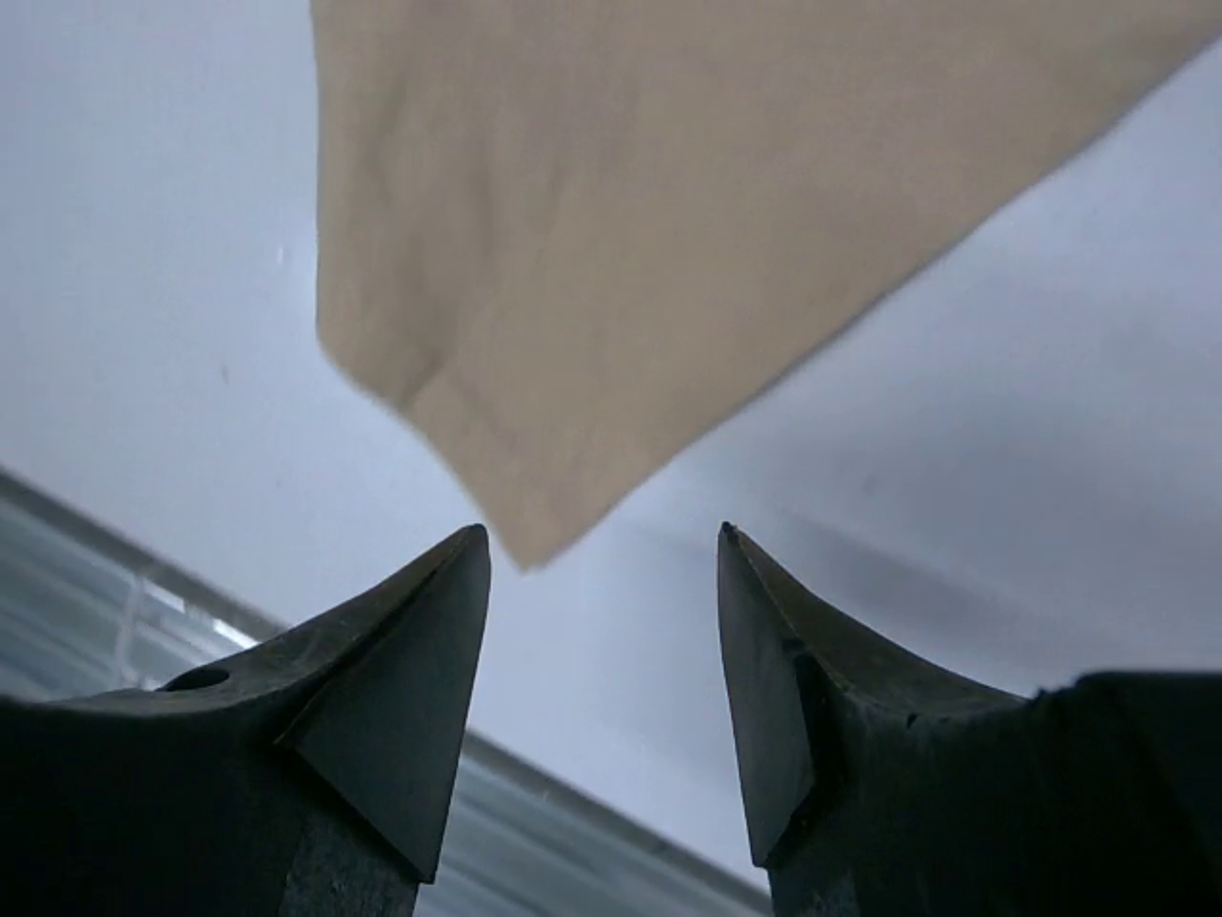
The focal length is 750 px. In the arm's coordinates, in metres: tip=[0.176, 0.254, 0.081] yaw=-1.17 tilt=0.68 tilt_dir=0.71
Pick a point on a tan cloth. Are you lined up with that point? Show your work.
Tan cloth: at (600, 211)
Where the gripper would land if it went straight down: (668, 462)
Error right in the image ~ -0.020 m
Error up in the image ~ 0.069 m
Image right, in the arm's axes = (cos(yaw), sin(yaw)) = (cos(-1.17), sin(-1.17)) = (0.390, -0.921)
Image up, in the arm's axes = (-sin(yaw), cos(yaw)) = (0.921, 0.390)
Move = error right * image right + error up * image up = -0.020 * (0.390, -0.921) + 0.069 * (0.921, 0.390) = (0.056, 0.045) m
Goal = tip + move = (0.176, 0.254) + (0.056, 0.045) = (0.232, 0.299) m
Distance to move = sqrt(0.056**2 + 0.045**2) = 0.072 m
Lined up (within 0.02 m)? 0.072 >= 0.02, so no
